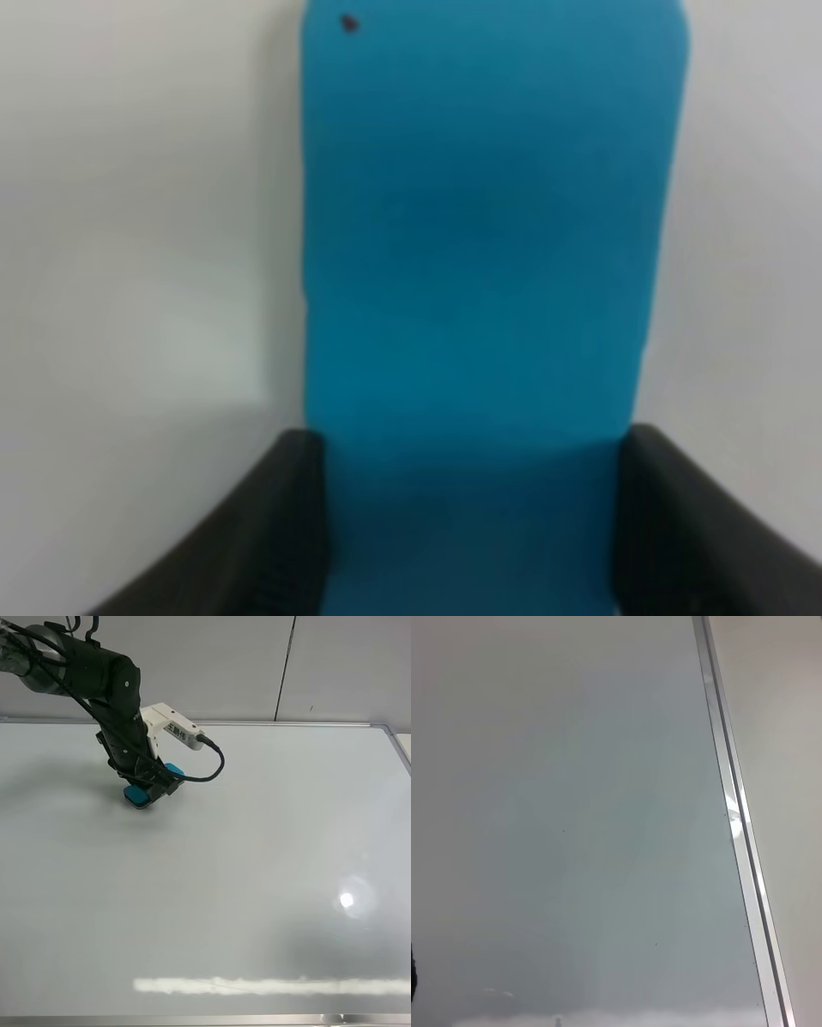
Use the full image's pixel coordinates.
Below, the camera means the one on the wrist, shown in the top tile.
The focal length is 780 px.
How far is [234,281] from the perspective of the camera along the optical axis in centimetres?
13.3

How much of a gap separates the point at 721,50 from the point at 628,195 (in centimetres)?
3.3

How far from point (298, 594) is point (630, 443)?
51mm

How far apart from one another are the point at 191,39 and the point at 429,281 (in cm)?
5.5

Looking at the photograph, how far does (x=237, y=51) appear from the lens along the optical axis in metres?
0.126

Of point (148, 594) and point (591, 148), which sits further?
point (591, 148)

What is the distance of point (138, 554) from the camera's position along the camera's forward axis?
0.142 metres

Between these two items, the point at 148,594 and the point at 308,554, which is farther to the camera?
the point at 308,554

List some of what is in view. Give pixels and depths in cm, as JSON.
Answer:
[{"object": "eraser", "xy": [481, 295], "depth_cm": 12.6}]

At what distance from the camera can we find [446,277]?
0.411ft

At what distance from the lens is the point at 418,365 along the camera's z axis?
127mm

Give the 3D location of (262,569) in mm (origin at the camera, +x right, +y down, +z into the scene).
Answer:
(-18, 29, 89)

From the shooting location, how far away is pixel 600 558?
0.426 ft

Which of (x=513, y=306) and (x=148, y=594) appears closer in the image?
(x=148, y=594)

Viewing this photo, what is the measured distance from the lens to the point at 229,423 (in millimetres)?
137

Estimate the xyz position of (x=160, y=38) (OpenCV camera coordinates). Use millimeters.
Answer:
(-41, -44, 127)

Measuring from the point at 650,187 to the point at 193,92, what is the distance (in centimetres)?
7.5

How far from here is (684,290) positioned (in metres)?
0.138
